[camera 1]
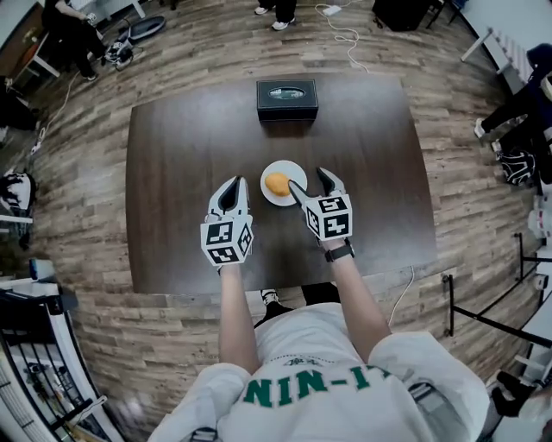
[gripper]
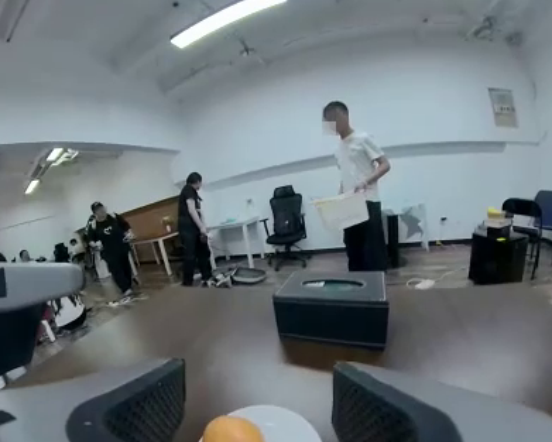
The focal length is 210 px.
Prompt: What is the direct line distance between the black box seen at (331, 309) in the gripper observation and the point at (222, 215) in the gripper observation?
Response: Estimated: 13.3 ft.

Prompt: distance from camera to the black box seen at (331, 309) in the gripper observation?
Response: Approximately 1.2 ft.

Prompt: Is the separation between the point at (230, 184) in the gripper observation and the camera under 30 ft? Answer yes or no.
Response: Yes.

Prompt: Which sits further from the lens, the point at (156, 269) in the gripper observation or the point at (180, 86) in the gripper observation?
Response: The point at (156, 269) in the gripper observation is the more distant one.

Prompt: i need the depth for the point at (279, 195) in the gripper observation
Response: 12.0 ft.

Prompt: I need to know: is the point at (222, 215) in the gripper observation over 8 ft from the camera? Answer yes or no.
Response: Yes.

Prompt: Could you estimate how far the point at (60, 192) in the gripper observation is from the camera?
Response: 18.8 ft from the camera.

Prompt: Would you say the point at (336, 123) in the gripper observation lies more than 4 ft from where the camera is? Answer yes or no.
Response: Yes.

